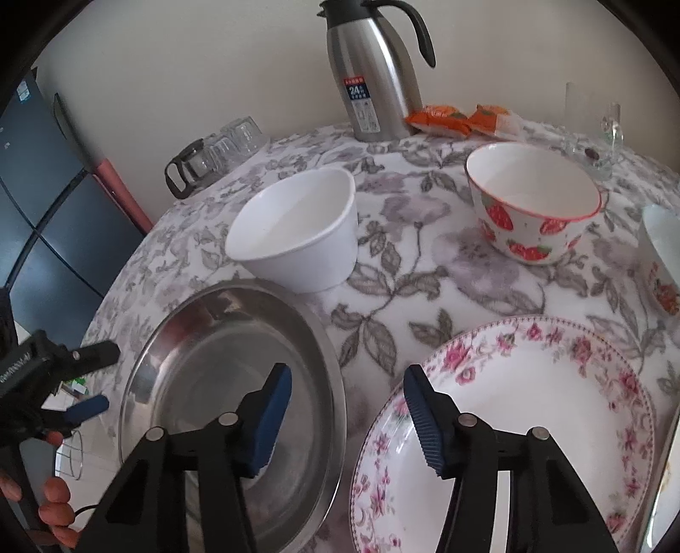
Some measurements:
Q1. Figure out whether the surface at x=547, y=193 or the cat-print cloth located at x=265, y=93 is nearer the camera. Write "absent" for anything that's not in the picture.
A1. absent

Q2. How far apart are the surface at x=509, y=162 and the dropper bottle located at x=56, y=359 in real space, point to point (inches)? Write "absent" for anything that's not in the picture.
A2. absent

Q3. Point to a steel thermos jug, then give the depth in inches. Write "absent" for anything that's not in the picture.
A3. x=374, y=81, 10.7 in

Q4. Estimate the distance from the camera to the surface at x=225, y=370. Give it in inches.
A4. 7.8

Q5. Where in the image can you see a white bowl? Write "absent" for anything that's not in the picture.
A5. x=302, y=230

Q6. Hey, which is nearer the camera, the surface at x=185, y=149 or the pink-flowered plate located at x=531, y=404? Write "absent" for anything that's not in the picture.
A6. pink-flowered plate located at x=531, y=404

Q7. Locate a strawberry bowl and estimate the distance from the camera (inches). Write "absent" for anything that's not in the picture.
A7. x=536, y=200, 7.4 in

